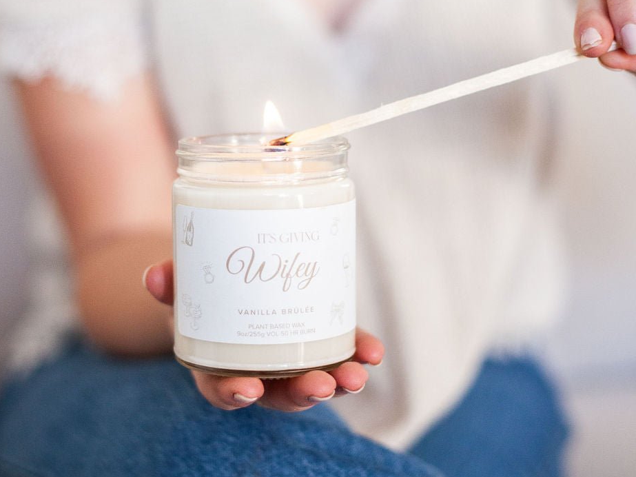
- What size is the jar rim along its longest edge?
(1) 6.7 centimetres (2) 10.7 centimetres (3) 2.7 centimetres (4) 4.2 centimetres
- 1
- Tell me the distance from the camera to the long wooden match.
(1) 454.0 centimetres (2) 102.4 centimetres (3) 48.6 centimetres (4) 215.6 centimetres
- 3
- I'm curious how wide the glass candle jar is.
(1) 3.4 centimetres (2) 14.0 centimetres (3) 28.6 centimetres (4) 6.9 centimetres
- 4
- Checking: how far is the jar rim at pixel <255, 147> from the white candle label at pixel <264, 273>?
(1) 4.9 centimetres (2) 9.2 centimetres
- 1
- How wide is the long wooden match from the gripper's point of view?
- 0.5 centimetres
